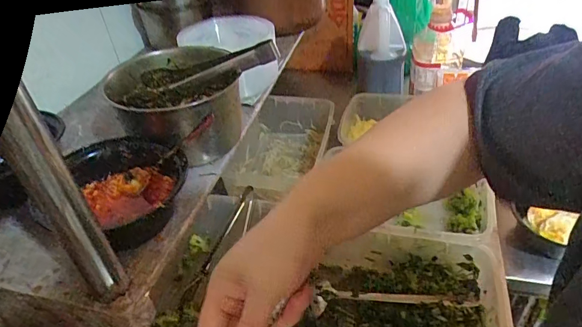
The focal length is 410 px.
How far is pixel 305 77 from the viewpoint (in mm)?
2067

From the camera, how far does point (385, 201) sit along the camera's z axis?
349mm

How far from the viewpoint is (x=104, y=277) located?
0.406 m

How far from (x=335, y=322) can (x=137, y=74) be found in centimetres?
49.0

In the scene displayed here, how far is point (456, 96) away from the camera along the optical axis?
367 mm

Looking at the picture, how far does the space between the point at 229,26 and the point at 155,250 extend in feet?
1.822

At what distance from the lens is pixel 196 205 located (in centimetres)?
53.4

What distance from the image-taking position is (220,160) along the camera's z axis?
0.617m

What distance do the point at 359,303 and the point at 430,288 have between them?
112 mm

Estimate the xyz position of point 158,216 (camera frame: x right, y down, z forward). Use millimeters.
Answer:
(-160, 64, 498)

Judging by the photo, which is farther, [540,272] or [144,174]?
[540,272]

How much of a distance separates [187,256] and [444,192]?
0.564m

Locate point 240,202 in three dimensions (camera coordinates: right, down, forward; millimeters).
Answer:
(-95, 74, 775)

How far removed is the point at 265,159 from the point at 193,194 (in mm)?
542

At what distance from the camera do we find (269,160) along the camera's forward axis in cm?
108.0

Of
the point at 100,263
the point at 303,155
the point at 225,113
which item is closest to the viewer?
the point at 100,263

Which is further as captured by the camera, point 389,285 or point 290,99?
point 290,99

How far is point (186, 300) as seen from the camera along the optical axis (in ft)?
2.257

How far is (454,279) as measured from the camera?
0.660 meters

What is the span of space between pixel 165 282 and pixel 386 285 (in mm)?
397

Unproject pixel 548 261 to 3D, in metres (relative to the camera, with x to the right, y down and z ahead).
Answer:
(0.482, 0.184, 0.775)

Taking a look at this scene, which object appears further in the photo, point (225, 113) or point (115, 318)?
point (225, 113)

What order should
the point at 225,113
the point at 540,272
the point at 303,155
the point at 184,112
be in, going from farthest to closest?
the point at 303,155
the point at 540,272
the point at 225,113
the point at 184,112
